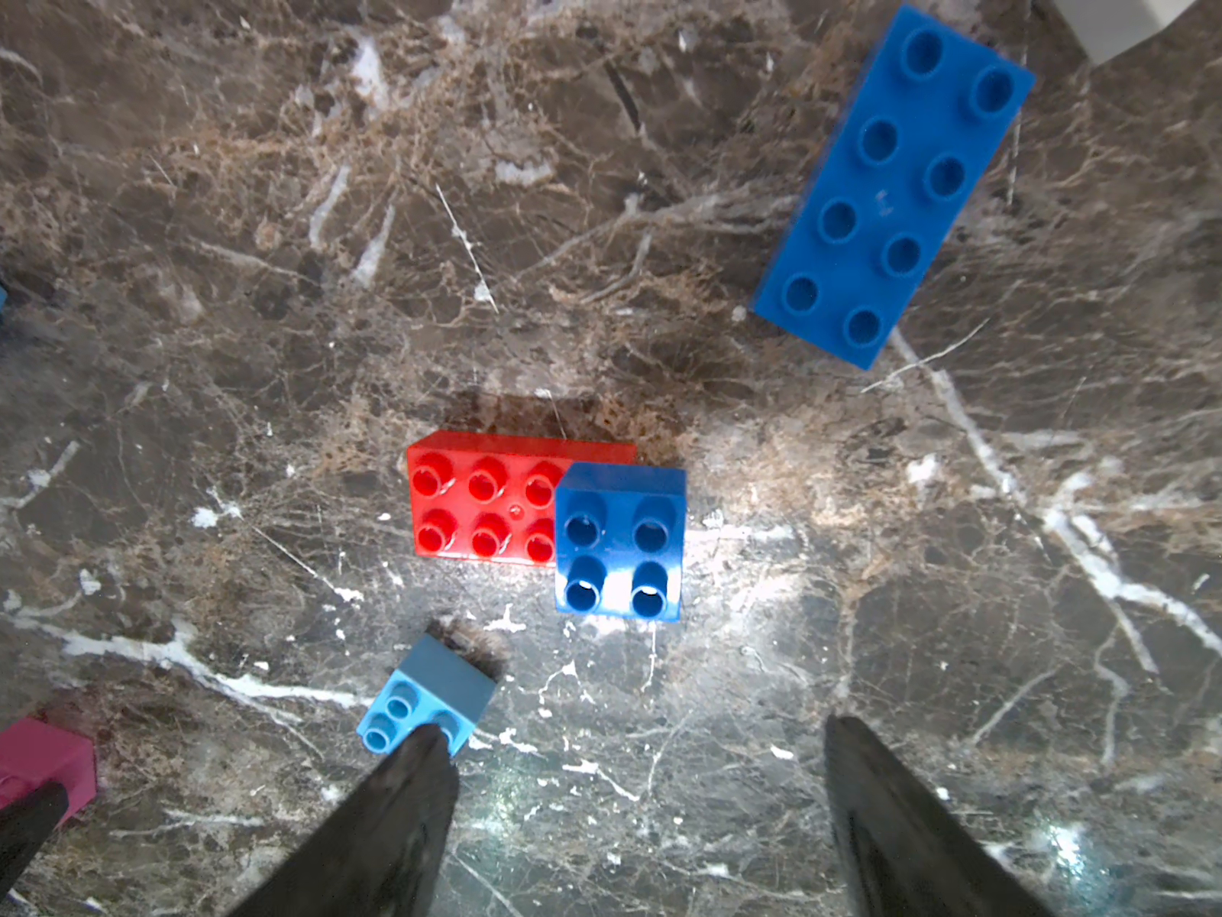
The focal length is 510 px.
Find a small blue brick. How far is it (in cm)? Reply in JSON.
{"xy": [942, 93], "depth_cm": 10.9}
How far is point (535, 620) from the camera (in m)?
0.18
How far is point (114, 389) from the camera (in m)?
0.17
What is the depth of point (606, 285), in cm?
14.5
